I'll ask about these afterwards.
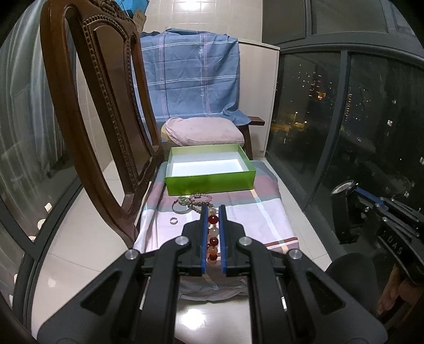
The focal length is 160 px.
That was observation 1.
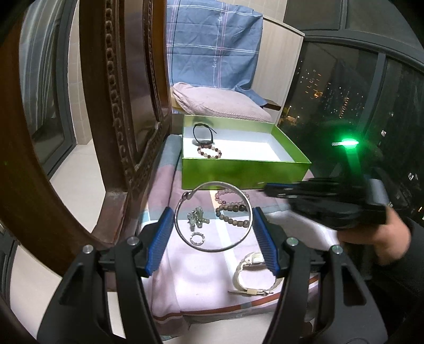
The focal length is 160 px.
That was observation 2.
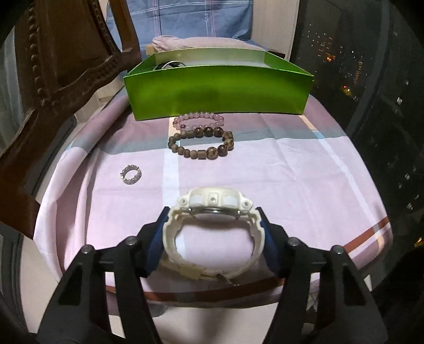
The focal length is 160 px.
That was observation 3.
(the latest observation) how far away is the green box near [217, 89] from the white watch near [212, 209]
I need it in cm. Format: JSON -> {"estimate_cm": 16.6}
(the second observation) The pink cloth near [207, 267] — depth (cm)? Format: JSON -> {"estimate_cm": 19.1}
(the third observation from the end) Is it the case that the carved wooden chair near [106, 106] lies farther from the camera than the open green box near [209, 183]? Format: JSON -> {"estimate": false}
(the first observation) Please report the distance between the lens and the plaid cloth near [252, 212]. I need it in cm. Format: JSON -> {"estimate_cm": 43.9}
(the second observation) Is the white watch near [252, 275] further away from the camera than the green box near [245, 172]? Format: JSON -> {"estimate": false}
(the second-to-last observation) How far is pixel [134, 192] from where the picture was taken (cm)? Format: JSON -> {"estimate_cm": 16.7}
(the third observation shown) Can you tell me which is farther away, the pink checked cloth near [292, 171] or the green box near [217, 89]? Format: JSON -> {"estimate": "green box"}
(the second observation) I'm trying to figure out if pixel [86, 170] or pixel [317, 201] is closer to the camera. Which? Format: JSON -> {"estimate": "pixel [317, 201]"}
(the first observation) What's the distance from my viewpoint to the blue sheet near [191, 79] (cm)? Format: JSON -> {"estimate_cm": 112.9}
